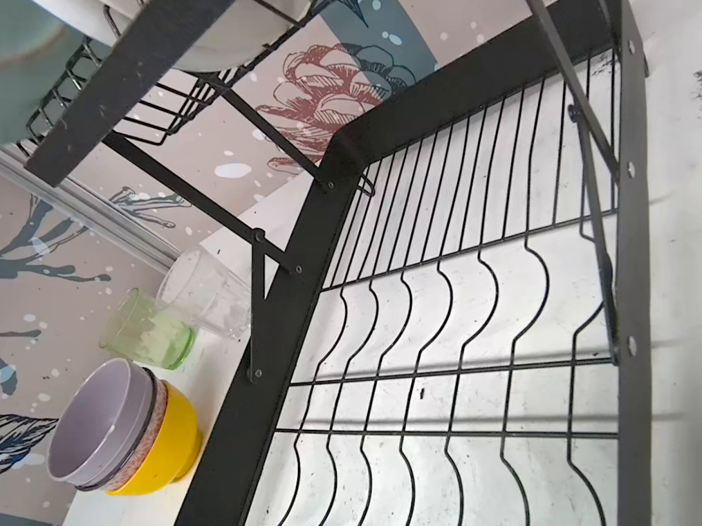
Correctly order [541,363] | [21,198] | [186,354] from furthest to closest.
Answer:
[21,198] > [186,354] > [541,363]

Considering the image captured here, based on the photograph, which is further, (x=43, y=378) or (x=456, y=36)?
(x=43, y=378)

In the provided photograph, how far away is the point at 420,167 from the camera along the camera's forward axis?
0.44 meters

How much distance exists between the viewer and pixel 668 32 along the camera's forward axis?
339mm

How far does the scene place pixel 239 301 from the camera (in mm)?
557

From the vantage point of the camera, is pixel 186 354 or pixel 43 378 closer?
pixel 186 354

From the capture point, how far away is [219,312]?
0.54 m

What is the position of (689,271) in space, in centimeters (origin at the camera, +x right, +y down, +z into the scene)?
(18.1, 0.4, 23.4)

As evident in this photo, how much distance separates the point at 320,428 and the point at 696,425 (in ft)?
0.81

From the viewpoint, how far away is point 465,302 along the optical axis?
0.31 meters

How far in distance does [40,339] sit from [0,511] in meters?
0.24

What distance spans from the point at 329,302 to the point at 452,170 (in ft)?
0.50

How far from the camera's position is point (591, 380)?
0.24 m

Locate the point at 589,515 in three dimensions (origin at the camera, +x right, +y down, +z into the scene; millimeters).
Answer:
(114, 113, 203)

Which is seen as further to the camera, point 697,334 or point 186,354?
point 186,354

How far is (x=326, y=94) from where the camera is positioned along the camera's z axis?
65.6 cm

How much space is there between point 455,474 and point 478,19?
478 millimetres

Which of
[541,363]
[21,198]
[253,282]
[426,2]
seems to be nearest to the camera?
[541,363]

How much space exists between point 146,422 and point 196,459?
3.42 inches

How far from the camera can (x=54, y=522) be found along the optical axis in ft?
2.31

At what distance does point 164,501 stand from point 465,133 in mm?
461

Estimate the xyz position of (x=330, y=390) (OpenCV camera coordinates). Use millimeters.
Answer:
(-15, 95, 364)

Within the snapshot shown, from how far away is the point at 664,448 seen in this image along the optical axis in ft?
0.65
